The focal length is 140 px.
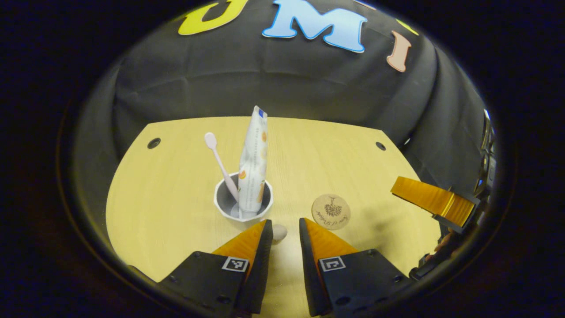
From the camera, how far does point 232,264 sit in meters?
0.060

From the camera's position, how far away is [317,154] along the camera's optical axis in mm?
417

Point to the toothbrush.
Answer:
(219, 163)

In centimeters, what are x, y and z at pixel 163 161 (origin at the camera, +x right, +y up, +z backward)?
(-35.5, 0.4, -30.8)

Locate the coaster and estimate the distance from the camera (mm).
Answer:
[330, 211], 282 mm

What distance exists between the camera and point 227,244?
0.295ft

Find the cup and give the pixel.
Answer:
(227, 202)

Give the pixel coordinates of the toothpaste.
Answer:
(253,165)

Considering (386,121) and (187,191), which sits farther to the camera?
(386,121)

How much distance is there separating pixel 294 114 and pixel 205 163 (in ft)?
1.420

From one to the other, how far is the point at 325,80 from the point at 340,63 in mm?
127

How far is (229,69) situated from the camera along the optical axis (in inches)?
16.39

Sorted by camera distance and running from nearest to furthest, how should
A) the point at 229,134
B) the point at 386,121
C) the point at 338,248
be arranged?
the point at 338,248
the point at 229,134
the point at 386,121

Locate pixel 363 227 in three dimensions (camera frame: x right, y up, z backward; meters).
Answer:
(0.188, -0.175, -0.262)

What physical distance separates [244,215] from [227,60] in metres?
0.604

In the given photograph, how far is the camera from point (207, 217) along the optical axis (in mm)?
237

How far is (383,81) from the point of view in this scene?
0.449 metres

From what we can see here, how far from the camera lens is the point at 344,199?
0.313m

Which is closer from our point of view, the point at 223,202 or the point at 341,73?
the point at 223,202

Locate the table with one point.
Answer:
(154,211)

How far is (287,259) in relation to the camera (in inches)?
7.94

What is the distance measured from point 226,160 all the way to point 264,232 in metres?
0.282
